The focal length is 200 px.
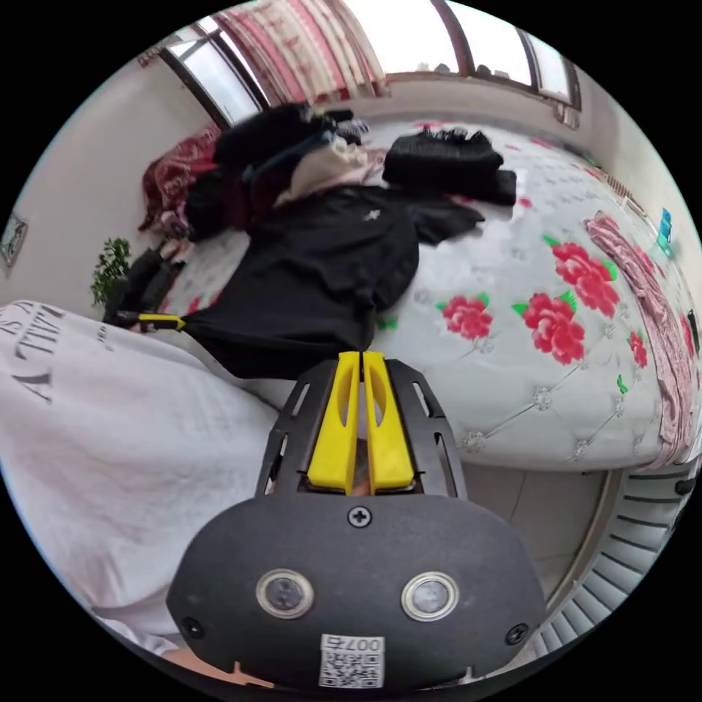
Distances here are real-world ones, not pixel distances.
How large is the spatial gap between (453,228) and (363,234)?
0.690 ft

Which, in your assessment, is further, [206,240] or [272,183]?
[206,240]

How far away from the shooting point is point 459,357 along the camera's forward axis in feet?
0.98

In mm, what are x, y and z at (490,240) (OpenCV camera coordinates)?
(313, -265, 356)

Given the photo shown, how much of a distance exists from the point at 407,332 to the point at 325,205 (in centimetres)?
52.9

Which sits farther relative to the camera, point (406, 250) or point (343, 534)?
point (406, 250)

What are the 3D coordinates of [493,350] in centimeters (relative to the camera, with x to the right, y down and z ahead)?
(22.9, -1.2, 28.5)

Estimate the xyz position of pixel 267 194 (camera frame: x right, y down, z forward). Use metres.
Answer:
(-0.333, -0.640, 0.606)

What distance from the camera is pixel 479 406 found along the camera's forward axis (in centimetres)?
26.4

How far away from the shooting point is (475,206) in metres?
0.40

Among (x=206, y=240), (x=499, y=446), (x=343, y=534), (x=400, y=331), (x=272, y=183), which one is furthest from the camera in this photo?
(x=206, y=240)

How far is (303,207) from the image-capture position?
595 mm

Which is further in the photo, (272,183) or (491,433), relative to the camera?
(272,183)

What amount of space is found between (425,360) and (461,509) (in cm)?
28.5

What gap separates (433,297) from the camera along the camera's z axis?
34.9 cm

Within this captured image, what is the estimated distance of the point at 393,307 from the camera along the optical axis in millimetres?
361

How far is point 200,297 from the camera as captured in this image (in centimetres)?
60.7

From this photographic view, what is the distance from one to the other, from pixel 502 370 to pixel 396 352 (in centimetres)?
17.6

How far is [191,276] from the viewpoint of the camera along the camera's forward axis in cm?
72.1

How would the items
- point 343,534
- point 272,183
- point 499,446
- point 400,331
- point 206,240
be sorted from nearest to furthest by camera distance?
1. point 343,534
2. point 499,446
3. point 400,331
4. point 272,183
5. point 206,240

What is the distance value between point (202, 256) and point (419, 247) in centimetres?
99.2

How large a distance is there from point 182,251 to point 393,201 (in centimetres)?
136.2

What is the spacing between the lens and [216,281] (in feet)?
1.99
